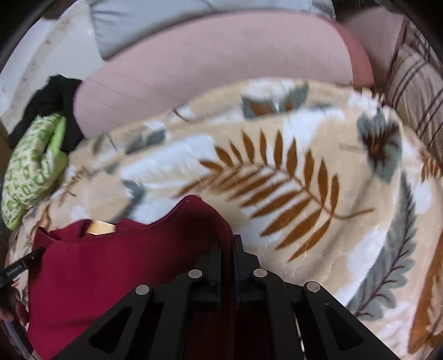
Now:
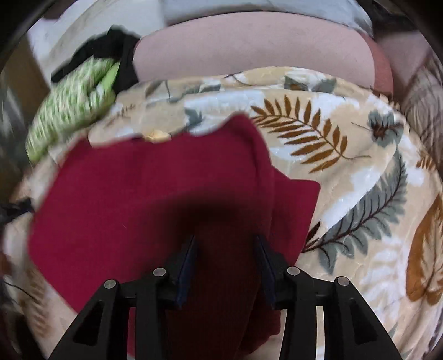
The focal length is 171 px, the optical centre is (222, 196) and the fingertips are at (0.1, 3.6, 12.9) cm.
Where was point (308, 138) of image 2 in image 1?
[284, 198]
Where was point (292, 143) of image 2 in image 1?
[262, 214]
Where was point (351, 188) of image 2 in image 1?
[349, 277]
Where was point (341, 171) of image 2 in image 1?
[334, 249]
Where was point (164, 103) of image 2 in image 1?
[103, 173]
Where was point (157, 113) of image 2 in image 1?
[100, 187]
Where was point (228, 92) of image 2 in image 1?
[168, 145]
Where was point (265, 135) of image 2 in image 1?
[224, 206]
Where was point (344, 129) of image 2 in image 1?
[332, 161]
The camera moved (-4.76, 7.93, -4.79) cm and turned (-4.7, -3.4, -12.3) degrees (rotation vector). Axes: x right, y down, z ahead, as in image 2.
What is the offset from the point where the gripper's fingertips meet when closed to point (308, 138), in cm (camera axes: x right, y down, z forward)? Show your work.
Same point in image 1: (284, 198)
Lens distortion: too large to triangulate
Depth by eye ≈ 19.8 cm
Right of the camera ≈ 11.5 cm
Down from the camera ≈ -7.7 cm
Offset = (right, down, depth) − fingertips = (11.5, -7.7, 19.8) − (0.1, 3.6, 12.9) = (11.4, -11.3, 6.9) cm
Is that point where the fingertips would close? no
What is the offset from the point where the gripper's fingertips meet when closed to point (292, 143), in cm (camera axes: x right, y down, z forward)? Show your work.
Same point in image 1: (262, 214)
Lens distortion: too large to triangulate
Depth by eye ≈ 19.8 cm
Right of the camera ≈ 8.9 cm
Down from the camera ≈ -6.8 cm
Offset = (right, down, depth) − fingertips = (8.9, -6.8, 19.8) − (0.1, 3.6, 12.9) = (8.8, -10.4, 6.9) cm
Is that point where the fingertips would close? no
